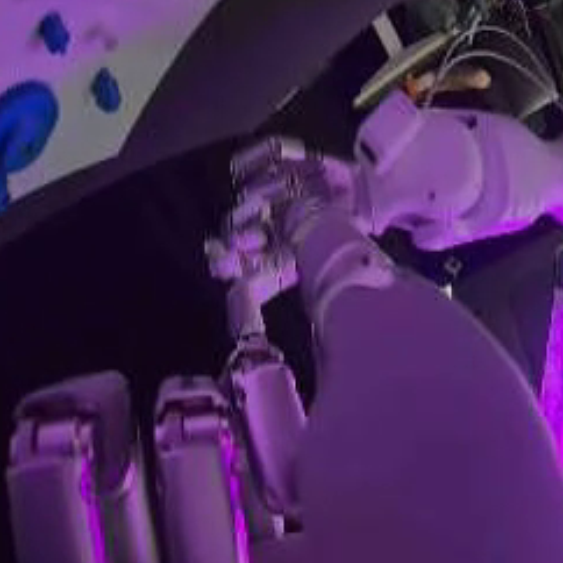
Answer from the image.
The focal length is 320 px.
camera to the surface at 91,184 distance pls 13.4 inches
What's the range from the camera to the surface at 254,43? 13.5 inches
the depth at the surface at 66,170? 10.3 inches
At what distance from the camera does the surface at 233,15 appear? 10.5 inches
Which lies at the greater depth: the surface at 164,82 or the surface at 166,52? The surface at 164,82
